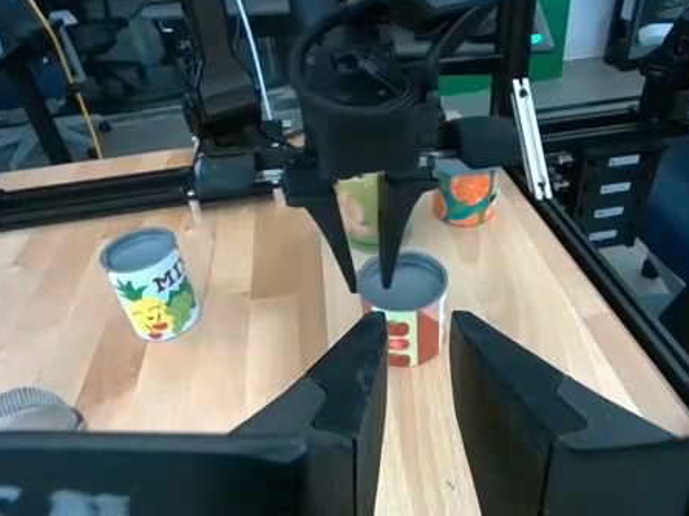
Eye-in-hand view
Input: Fingertips to the red label near (405, 331): how far?
[A] 23 centimetres
[B] 33 centimetres
[C] 16 centimetres
[D] 46 centimetres
Output: [A]
